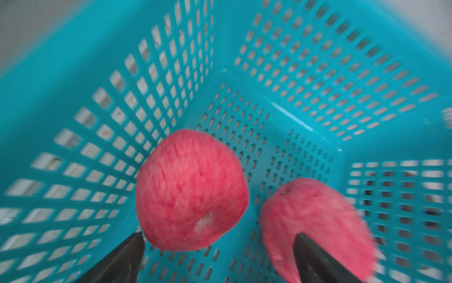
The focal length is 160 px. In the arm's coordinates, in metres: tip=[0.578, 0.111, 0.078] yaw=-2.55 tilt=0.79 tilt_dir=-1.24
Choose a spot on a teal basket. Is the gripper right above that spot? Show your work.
Teal basket: at (317, 73)
Where the gripper would land: (217, 233)
Offset right in the image ≈ 0.098 m
Offset up in the image ≈ 0.128 m
Image right, in the arm's axes = (cos(yaw), sin(yaw)) = (cos(-2.55), sin(-2.55)) = (-0.830, -0.558)
Image up, in the arm's axes = (-sin(yaw), cos(yaw)) = (0.558, -0.830)
Move = offset right × image right + offset up × image up = 0.098 × (-0.830, -0.558) + 0.128 × (0.558, -0.830) = (-0.010, -0.161) m
Target = tip + move = (0.578, 0.111) + (-0.010, -0.161) = (0.568, -0.050) m
Distance to move = √((-0.010)² + (-0.161)²) = 0.161 m
Lined up (within 0.02 m)? 0.161 ≥ 0.02, so no
